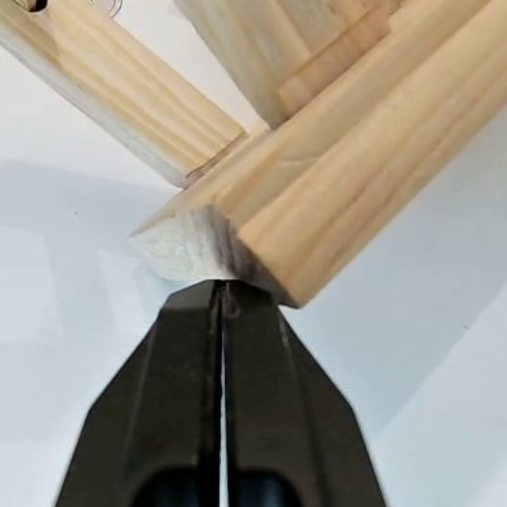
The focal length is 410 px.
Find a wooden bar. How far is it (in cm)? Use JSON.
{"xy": [282, 214], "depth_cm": 8.1}
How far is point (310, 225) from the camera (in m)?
0.082
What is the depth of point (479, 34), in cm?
9.8
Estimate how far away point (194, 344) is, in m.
0.071
